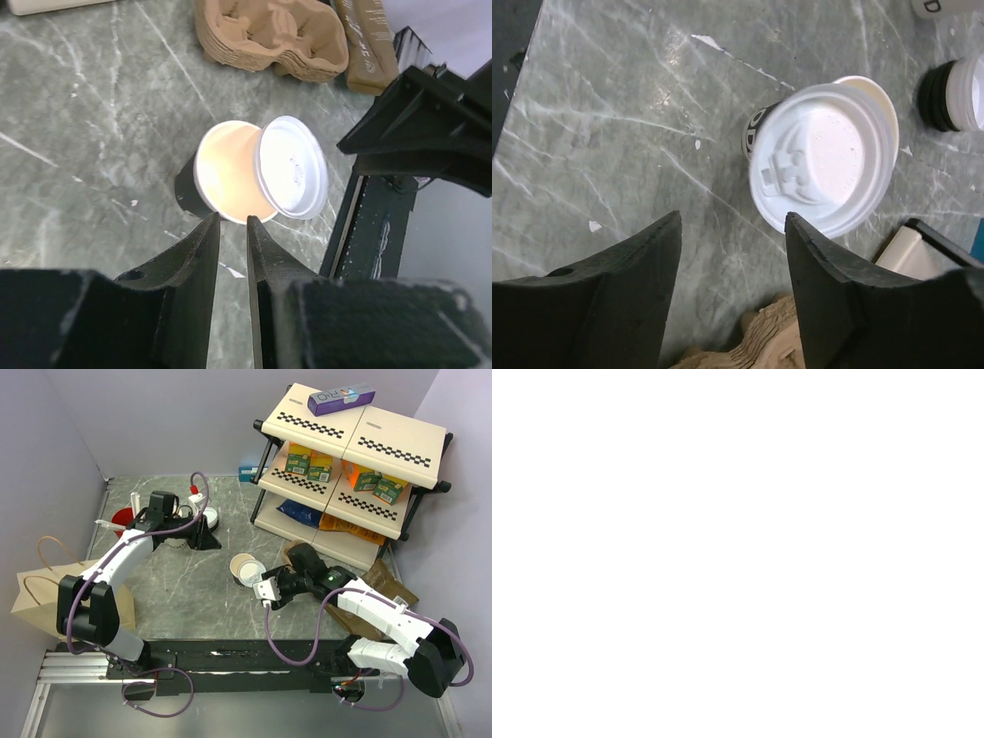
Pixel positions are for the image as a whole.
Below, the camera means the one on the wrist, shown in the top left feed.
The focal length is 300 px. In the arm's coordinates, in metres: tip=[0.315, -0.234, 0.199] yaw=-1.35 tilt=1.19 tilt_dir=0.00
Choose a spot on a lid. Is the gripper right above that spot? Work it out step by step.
Lid: pixel (291, 177)
Spot straight below the gripper: (153, 243)
Error right in the picture ≈ 0.092 m
Error up in the picture ≈ 0.055 m
Picture right, in the arm's axes = (cos(yaw), sin(yaw)) = (cos(-1.35), sin(-1.35)) = (0.219, -0.976)
Picture up, in the arm's axes = (-sin(yaw), cos(yaw)) = (0.976, 0.219)
Move = error right × picture right + error up × picture up = 0.092 × (0.219, -0.976) + 0.055 × (0.976, 0.219) = (0.074, -0.078) m
New position = tip + move = (0.315, -0.234) + (0.074, -0.078) = (0.389, -0.312) m
Distance to move = √(0.074² + (-0.078)²) = 0.108 m
Lined up (within 0.02 m)? 0.108 ≥ 0.02, so no
